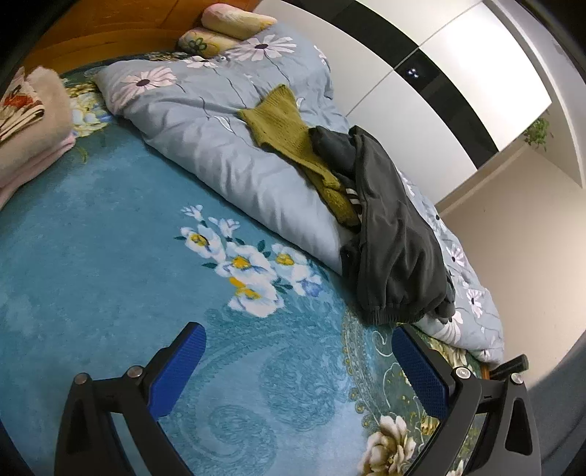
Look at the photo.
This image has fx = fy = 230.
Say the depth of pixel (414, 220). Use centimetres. 42.3
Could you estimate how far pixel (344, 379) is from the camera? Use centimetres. 29.0
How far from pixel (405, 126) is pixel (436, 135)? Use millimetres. 257
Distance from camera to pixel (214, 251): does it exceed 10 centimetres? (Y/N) Y
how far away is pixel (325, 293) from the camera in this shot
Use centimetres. 36.5
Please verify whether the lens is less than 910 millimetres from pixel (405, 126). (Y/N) N
